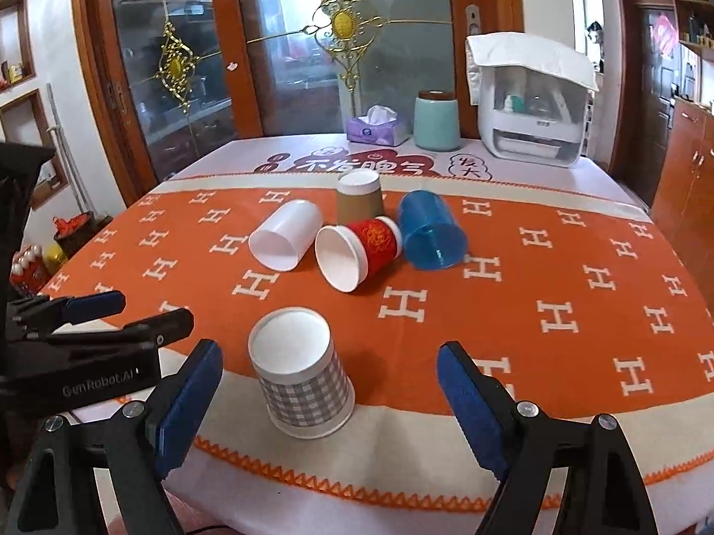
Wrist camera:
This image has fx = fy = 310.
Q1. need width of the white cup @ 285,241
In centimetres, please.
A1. 6.6 centimetres

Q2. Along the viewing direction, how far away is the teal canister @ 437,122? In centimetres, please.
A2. 65.0 centimetres

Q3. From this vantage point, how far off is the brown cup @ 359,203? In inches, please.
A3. 15.2 inches

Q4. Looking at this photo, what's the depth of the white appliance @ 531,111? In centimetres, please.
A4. 53.9 centimetres

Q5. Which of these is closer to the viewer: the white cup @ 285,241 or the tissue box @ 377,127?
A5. The white cup

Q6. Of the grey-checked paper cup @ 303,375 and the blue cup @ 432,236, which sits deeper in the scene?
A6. The blue cup

